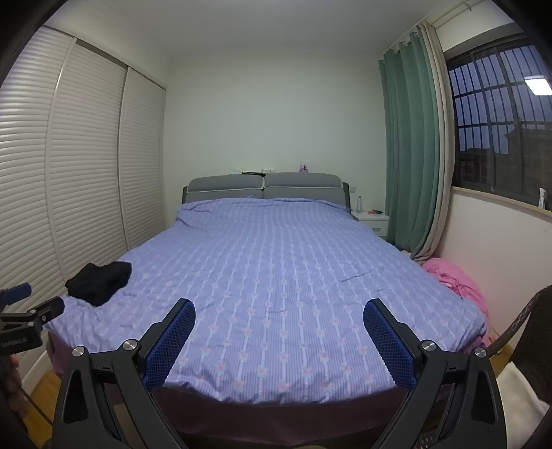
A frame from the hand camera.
| shallower of the surface at (297,188) and the pink cloth at (455,283) | The pink cloth at (455,283). |
| the surface at (293,375) vs the surface at (342,79) nearer camera | The surface at (293,375). |
| sensor-to-nightstand at (373,219) distance | 2.32 metres. |
| lens-to-surface at (272,327) distance | 0.58 metres. |
| the surface at (228,366)/the surface at (308,188) closer to camera | The surface at (228,366). |
| depth of the surface at (272,76) | 2.14 metres. |
| the nightstand at (373,219) ↔ the pink cloth at (455,283) distance | 1.34 metres. |
